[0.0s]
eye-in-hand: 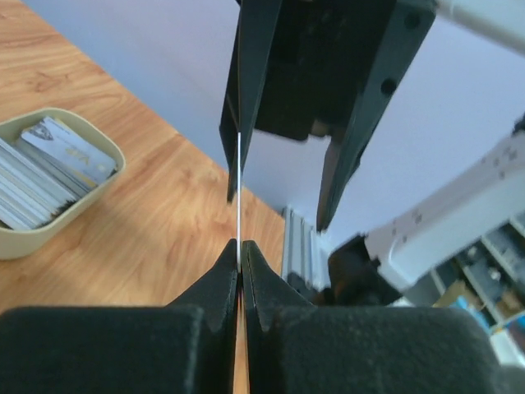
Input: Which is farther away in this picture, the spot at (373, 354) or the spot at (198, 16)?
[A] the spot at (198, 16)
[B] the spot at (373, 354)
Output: [A] the spot at (198, 16)
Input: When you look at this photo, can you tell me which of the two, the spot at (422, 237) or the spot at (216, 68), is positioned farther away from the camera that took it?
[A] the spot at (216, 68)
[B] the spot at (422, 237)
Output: [A] the spot at (216, 68)
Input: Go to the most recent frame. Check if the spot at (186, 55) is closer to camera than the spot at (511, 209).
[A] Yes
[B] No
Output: [B] No
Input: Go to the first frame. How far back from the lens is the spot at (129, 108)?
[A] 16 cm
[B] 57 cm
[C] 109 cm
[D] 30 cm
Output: [B] 57 cm
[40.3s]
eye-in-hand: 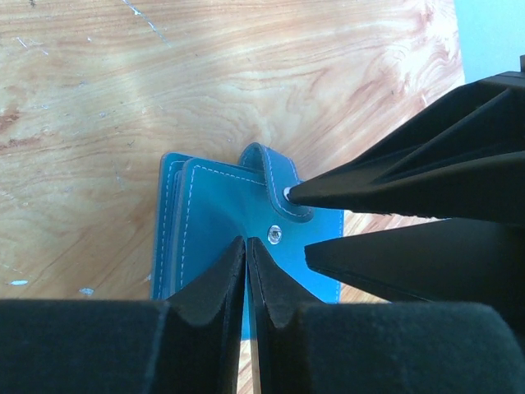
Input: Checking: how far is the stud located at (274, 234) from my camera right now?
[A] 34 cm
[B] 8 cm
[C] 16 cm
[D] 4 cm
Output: [C] 16 cm
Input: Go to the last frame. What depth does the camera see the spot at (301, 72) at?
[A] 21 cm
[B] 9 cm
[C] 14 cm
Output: [A] 21 cm
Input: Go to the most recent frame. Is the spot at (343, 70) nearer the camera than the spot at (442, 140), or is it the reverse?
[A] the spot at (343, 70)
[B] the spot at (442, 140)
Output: [B] the spot at (442, 140)
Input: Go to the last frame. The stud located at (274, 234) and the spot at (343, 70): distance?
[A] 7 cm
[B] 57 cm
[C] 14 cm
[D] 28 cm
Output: [C] 14 cm
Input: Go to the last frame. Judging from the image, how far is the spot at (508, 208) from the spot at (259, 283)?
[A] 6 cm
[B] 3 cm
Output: [A] 6 cm
